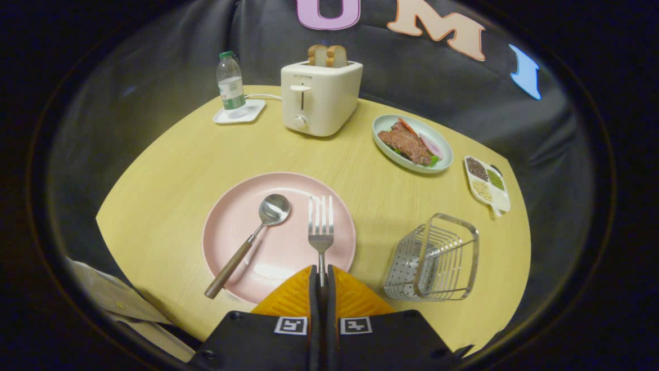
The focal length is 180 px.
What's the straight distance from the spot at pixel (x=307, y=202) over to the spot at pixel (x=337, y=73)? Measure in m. approx. 0.252 m
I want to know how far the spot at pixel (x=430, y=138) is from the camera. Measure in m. approx. 0.408 m
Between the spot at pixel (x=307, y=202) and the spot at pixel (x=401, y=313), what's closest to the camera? the spot at pixel (x=401, y=313)
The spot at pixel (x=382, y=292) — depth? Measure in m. approx. 0.200 m
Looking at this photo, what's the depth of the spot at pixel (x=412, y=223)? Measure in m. approx. 0.272 m
